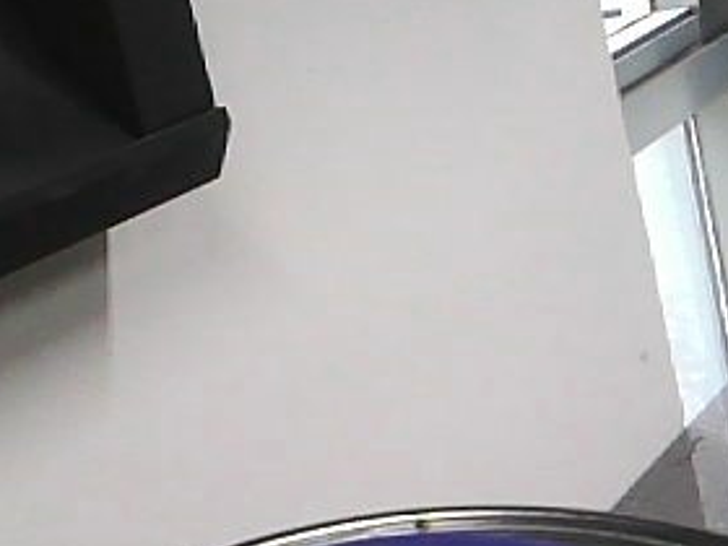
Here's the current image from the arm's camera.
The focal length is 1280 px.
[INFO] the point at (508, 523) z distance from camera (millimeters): 184
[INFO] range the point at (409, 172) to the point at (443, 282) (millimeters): 59
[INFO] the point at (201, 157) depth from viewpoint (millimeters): 420
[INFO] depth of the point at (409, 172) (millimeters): 601
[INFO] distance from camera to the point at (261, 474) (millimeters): 533
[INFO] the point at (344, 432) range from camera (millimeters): 571
